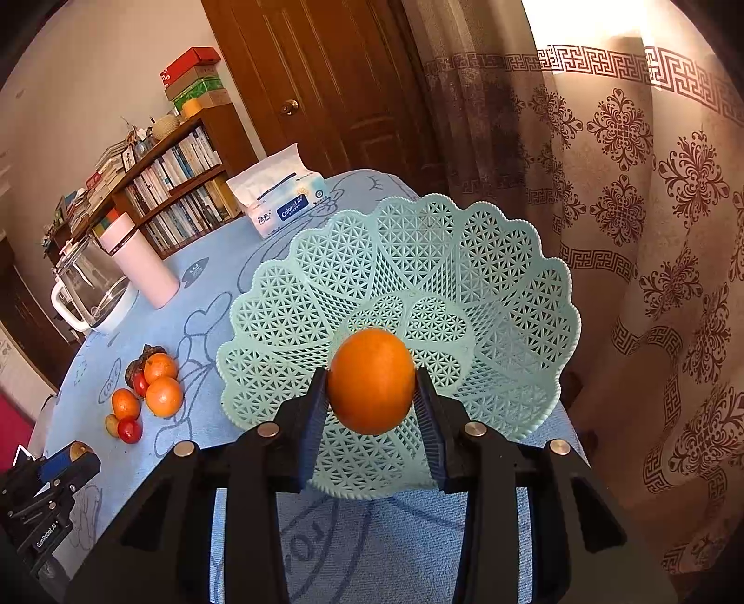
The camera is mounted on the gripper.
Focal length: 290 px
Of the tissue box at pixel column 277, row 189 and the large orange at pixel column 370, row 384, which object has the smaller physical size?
large orange
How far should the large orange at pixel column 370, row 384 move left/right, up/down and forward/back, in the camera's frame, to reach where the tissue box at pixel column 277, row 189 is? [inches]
5.4 left, 7.9 up, 11.1 forward
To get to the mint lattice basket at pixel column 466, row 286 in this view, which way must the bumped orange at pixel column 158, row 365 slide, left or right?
right
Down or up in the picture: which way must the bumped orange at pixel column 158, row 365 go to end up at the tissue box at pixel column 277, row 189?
up
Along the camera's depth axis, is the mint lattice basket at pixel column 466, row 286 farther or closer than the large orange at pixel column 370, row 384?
farther
